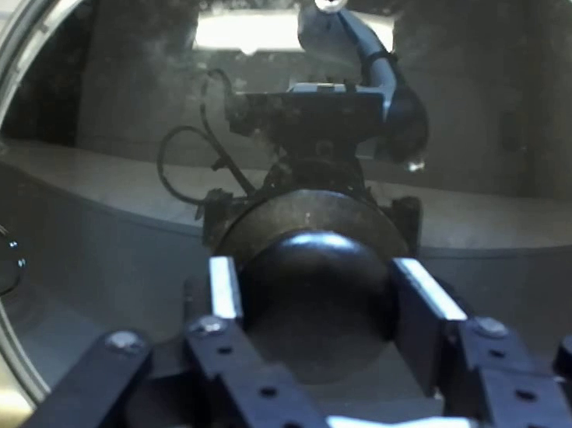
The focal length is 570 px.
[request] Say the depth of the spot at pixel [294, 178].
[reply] 8.5 inches
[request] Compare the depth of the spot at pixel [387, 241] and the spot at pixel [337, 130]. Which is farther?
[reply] The spot at pixel [337, 130]
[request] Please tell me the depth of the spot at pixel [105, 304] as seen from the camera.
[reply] 8.8 inches
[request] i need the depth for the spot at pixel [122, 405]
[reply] 3.9 inches
